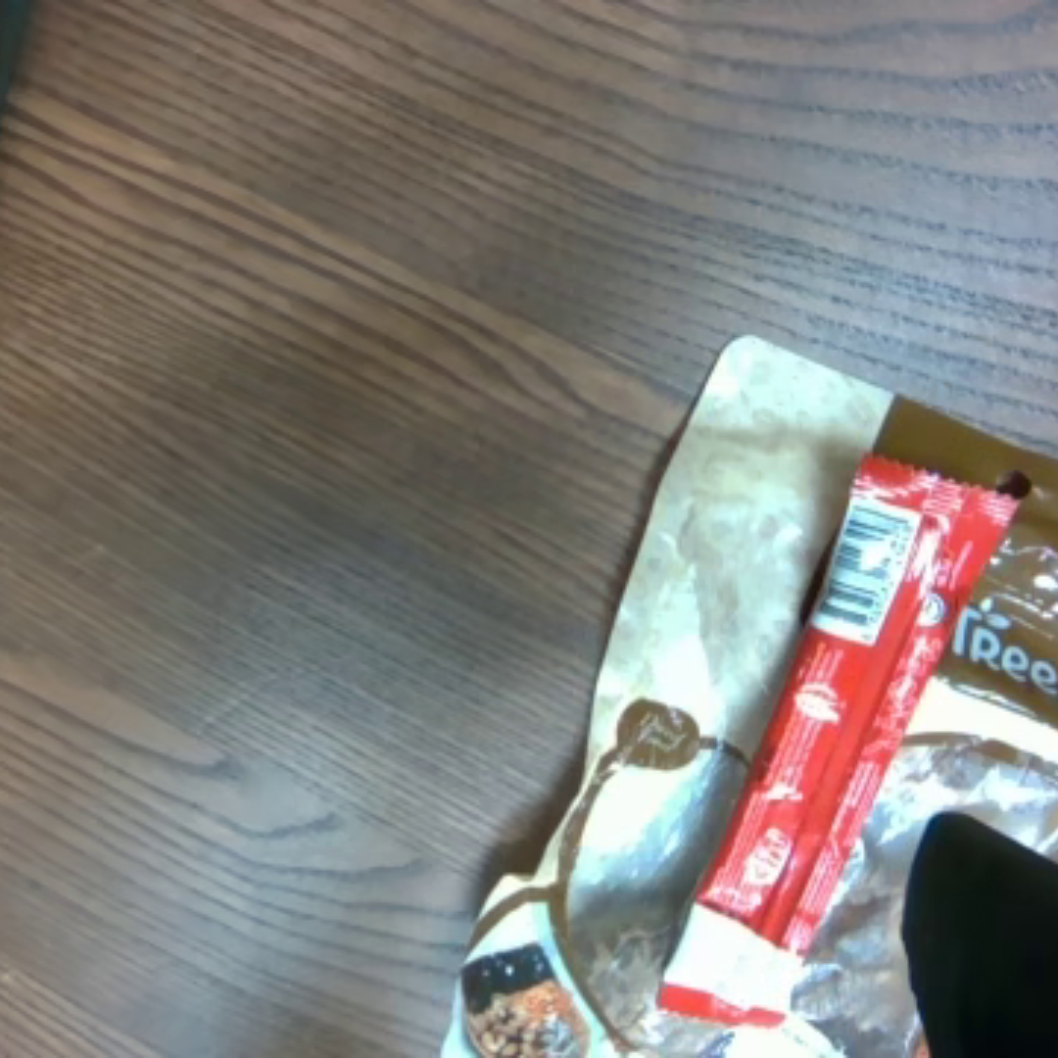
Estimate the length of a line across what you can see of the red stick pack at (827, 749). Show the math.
True size ≈ 2.8 cm
Edge pixels: (770, 726), (884, 772)
Apparent size = √((884 − 770)² + (772 − 726)²) = 123 px
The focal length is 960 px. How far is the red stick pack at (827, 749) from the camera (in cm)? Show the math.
Distance from the camera = focal length × true size / apparent size = 960 × 2.8 / 123 = 21.9 cm
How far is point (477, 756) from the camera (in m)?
0.291
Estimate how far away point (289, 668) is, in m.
0.298
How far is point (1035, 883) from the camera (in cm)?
6.8
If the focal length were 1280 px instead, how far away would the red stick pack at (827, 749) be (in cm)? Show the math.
Distance from the camera = focal length × true size / apparent size = 1280 × 2.8 / 123 = 29.1 cm
